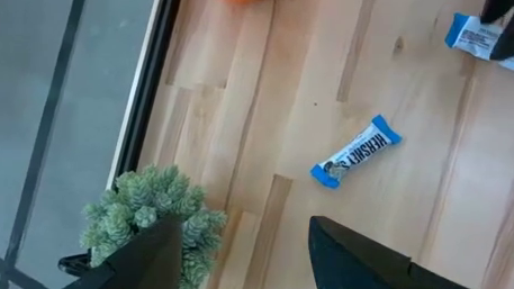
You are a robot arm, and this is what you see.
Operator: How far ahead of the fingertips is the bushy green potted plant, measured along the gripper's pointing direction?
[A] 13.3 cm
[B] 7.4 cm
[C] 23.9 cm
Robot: C
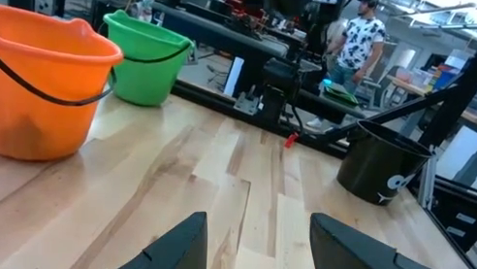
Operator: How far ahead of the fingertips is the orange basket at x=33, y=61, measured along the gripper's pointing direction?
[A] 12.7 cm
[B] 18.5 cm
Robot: B
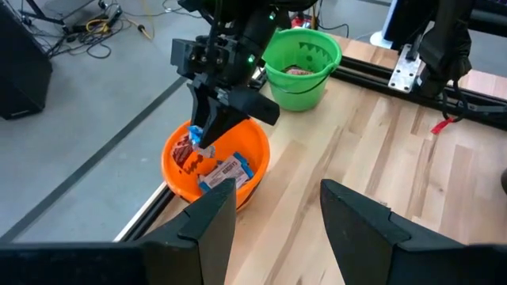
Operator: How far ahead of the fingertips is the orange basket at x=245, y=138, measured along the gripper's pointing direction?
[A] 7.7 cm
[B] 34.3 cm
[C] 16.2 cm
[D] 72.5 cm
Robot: B
